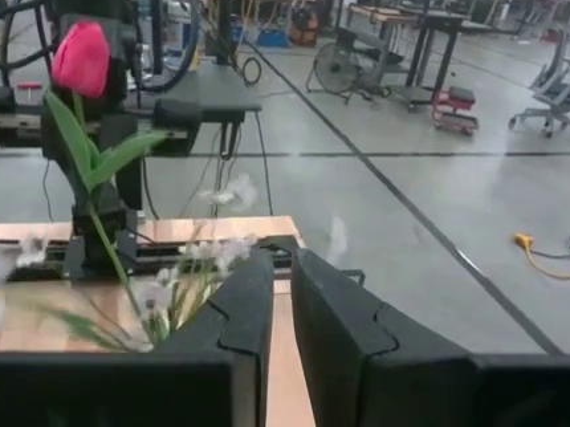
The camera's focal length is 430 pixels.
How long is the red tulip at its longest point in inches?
1.9 inches.

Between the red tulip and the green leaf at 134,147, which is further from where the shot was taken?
The green leaf.

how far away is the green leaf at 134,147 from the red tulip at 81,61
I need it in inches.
3.1 inches.

